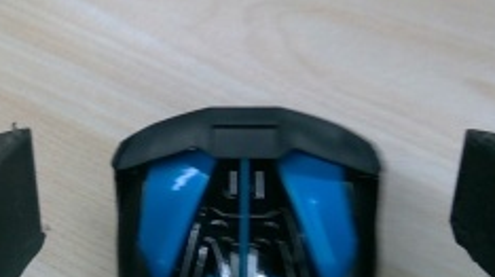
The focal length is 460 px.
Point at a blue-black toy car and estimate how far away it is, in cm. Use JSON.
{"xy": [246, 182], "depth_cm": 11.6}
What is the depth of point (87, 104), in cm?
16.6
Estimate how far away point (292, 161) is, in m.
0.117
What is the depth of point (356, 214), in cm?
11.3
